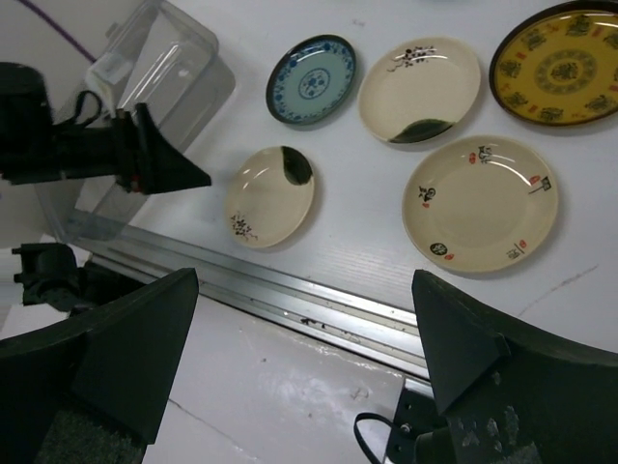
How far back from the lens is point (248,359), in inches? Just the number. 18.8
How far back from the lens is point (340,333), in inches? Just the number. 17.3
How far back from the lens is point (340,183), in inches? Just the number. 19.5
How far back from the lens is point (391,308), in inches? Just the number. 16.5
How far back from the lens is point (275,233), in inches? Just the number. 20.6
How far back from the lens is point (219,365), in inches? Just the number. 19.5
